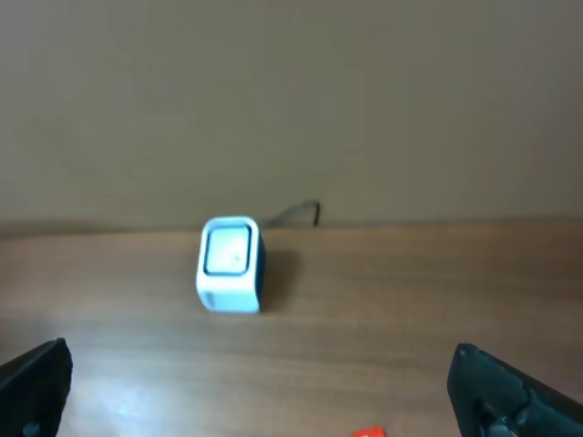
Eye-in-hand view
The estimated distance from the scanner at (228,262) to the point at (158,111) is 23.4 centimeters.
The point at (112,30) sits 44.5 centimeters from the camera.
Measured point to point, the point at (324,379) and the point at (101,166) are 47.3 centimeters apart.
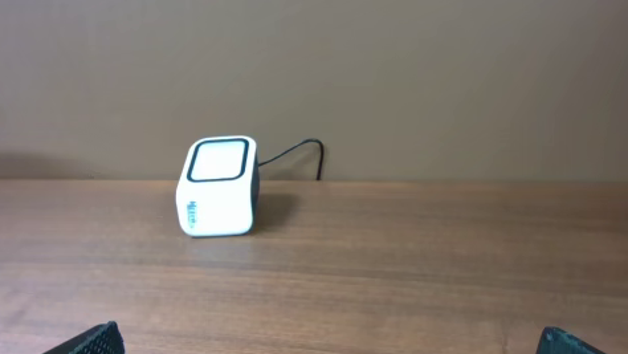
The estimated distance from the point at (357,253) to the point at (399,151) is 20.3 centimeters.
The point at (554,55) sits 51.5 centimeters from the camera.
Measured point to point, the point at (129,309) and the point at (358,267) are 22.4 centimeters apart.
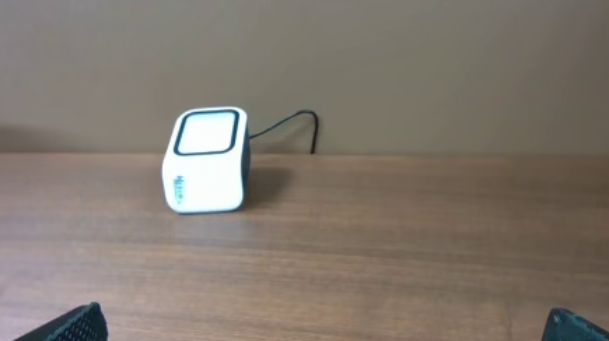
The estimated distance from the back wall at (293,123) to the point at (308,71) is 7.8 centimeters.
The back wall at (293,123) sits 63.7 centimeters from the camera.
Measured point to point, the point at (114,178) and the point at (34,21) are 25.2 centimeters apart.
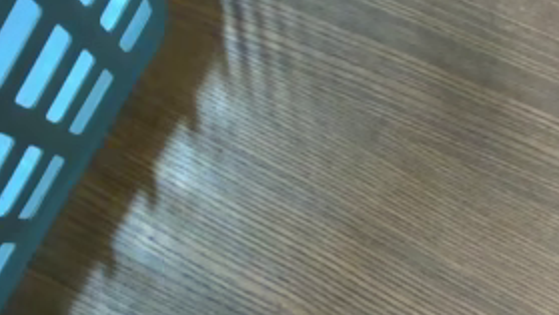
The estimated distance from the table at (519,161) to the point at (267,207) is 11.4 centimeters.
The table at (519,161) sits 28.0 centimeters from the camera.
Measured point to point, the point at (159,171) and the point at (211,91) are 4.3 centimeters apart.
